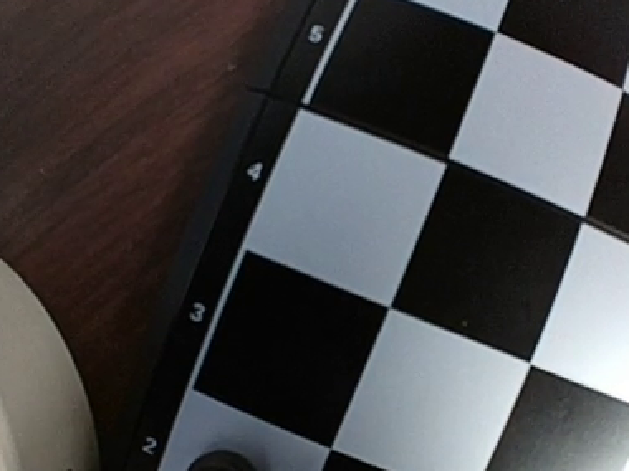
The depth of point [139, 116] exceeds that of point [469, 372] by 3 cm.
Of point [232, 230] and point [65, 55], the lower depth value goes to point [232, 230].
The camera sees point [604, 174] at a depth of 11 cm.
